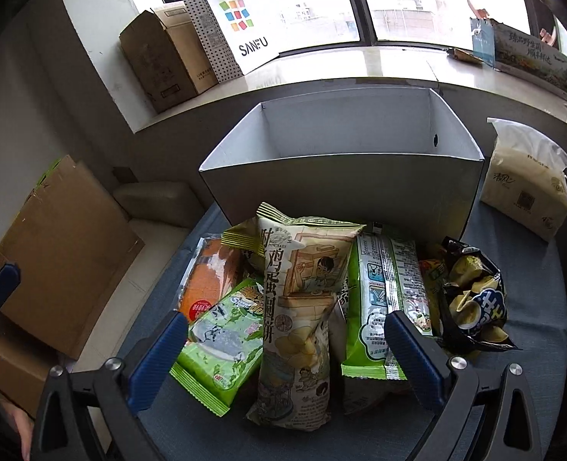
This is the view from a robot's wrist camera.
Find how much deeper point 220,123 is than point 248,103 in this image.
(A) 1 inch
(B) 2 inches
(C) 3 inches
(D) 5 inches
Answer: C
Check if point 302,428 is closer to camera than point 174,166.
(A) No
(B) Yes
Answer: B
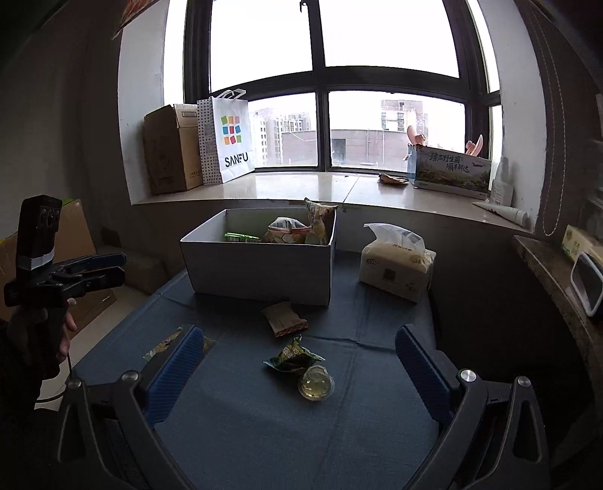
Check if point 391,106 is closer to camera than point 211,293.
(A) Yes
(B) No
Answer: B
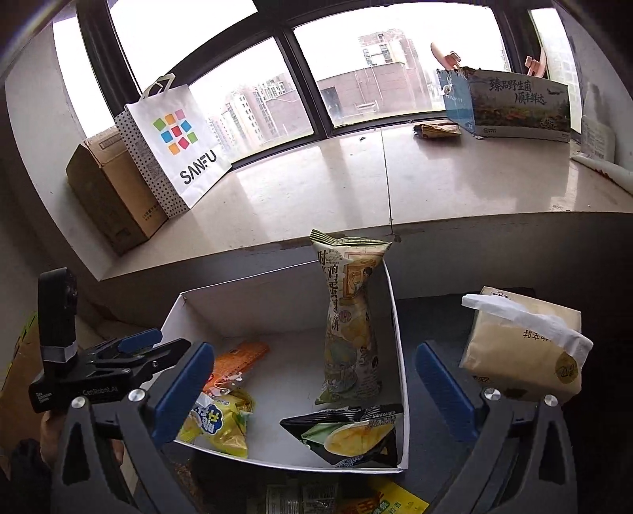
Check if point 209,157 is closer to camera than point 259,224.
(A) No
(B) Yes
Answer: A
